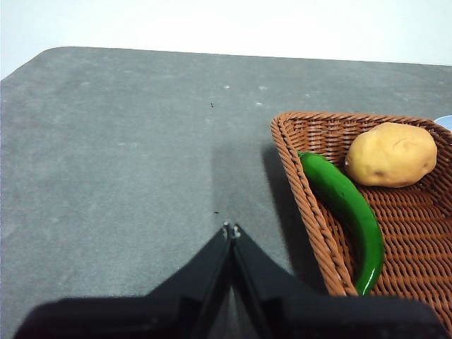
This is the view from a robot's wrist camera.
Question: Is the potato at (390, 155) small enough across to fit a 10 centimeters opening?
Answer: Yes.

Question: Compute the depth of the pepper at (346, 207) in camera coordinates. Tell me briefly.
Answer: Somewhere near 27.6 centimeters.

Question: When you look at this picture and think about how far things are from the camera, which would you say is nearer, the wicker basket at (318, 219) or the potato at (390, 155)? Tell me briefly.
Answer: It's the wicker basket.

